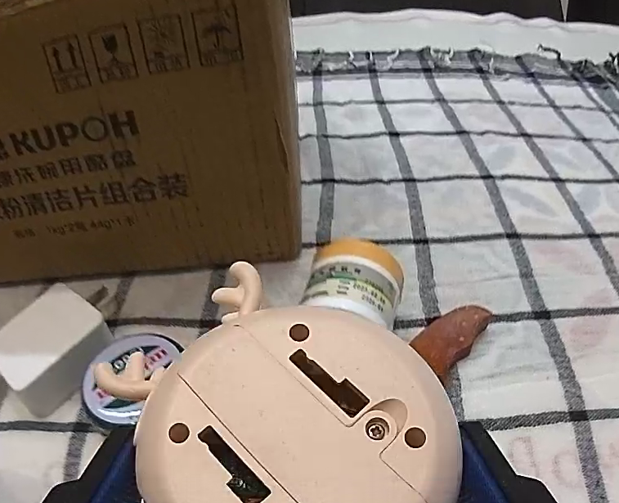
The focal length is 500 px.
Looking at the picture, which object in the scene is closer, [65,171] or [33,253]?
[65,171]

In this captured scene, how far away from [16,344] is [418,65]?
0.421 m

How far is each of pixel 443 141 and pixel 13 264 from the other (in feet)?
0.951

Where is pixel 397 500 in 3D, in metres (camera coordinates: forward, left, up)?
(0.082, -0.016, -0.045)

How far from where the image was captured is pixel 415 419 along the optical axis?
0.299ft

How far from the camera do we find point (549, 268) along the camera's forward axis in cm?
24.2

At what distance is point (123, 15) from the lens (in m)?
0.161

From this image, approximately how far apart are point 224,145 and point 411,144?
17.7 cm

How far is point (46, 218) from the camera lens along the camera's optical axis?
0.224 m

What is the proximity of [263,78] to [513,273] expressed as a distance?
15.3cm

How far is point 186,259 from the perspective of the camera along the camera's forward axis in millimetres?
248

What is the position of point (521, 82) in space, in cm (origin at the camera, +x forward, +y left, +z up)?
(43.1, -20.0, 16.4)

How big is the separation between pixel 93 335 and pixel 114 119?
0.093 metres

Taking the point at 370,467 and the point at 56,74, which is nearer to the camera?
the point at 370,467

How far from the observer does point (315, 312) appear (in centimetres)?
10.7

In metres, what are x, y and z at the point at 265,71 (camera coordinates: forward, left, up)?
(0.182, 0.016, 0.068)

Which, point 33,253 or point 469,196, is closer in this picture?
point 33,253

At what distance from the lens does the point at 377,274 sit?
196mm

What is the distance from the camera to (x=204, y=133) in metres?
0.199

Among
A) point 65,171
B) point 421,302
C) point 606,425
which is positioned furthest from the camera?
point 421,302

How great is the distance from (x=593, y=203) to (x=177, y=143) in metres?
0.248

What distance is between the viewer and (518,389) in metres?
0.189

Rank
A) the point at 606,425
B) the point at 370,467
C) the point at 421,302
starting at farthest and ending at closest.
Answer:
the point at 421,302, the point at 606,425, the point at 370,467
